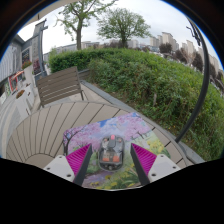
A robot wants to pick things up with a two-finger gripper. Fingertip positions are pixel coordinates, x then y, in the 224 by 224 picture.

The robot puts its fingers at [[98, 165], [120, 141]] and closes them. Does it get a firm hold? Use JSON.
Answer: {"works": false, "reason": "finger_hits_object"}

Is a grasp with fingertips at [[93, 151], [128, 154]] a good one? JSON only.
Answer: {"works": true}

